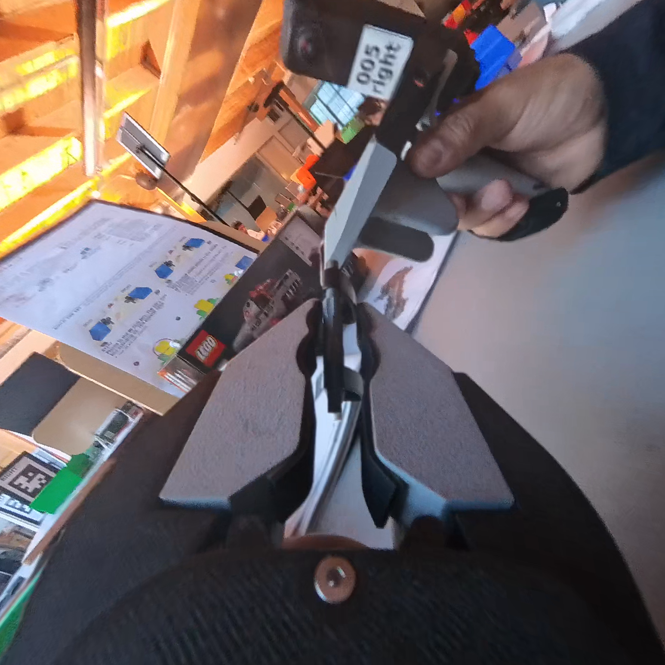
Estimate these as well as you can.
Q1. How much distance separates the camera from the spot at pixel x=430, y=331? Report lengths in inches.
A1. 11.6 in

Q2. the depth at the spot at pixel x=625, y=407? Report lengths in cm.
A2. 14.2 cm

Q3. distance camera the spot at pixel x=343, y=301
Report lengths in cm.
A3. 12.6 cm

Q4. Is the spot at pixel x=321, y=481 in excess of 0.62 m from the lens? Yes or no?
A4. no

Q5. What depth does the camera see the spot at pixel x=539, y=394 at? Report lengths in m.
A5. 0.177 m

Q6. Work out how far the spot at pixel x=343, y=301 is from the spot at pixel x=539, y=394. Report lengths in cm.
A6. 12.3 cm

